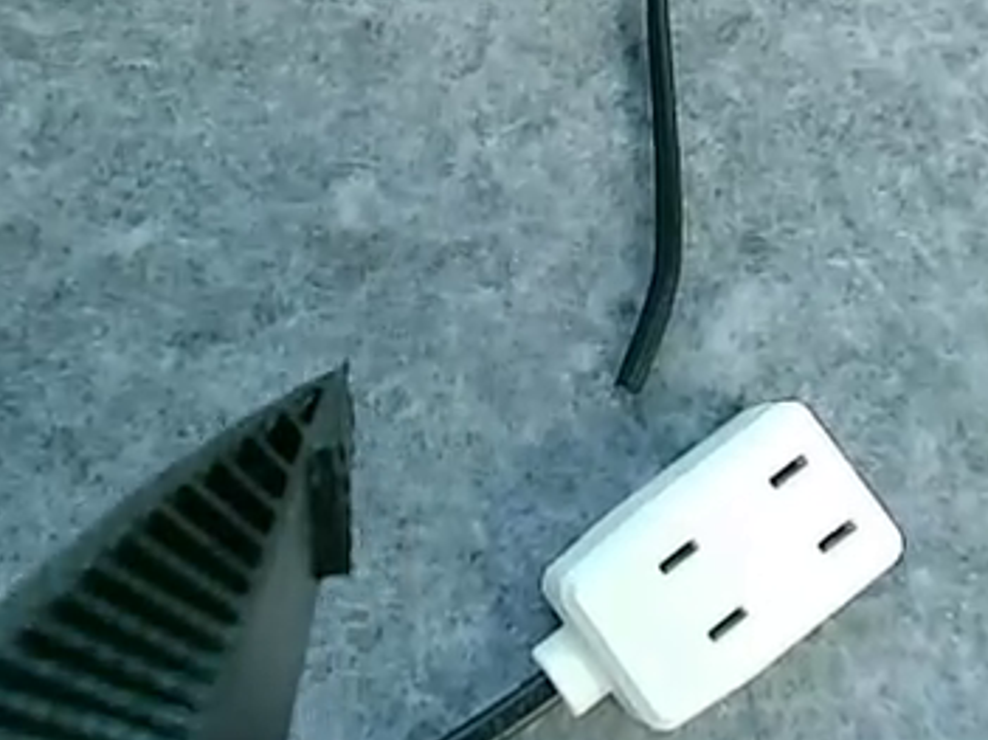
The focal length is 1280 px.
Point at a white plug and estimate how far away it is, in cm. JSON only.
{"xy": [761, 533], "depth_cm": 24.8}
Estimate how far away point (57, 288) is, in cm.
27.0
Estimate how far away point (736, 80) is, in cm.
29.8
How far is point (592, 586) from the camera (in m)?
0.247
